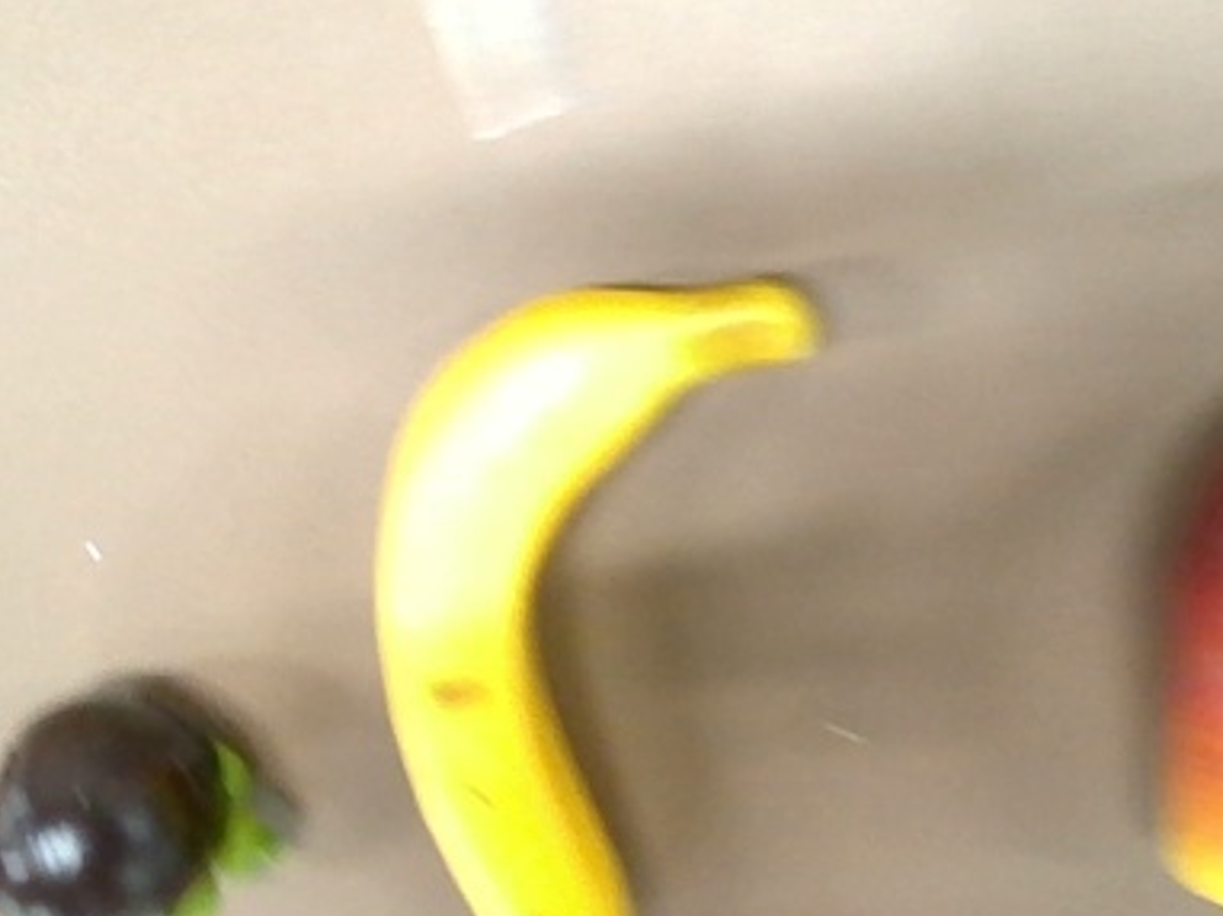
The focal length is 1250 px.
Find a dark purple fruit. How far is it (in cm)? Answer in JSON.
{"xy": [107, 808], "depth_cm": 29.0}
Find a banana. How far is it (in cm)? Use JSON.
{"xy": [555, 392], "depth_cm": 24.7}
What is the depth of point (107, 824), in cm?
29.0
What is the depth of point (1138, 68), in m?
0.236
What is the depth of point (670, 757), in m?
0.315
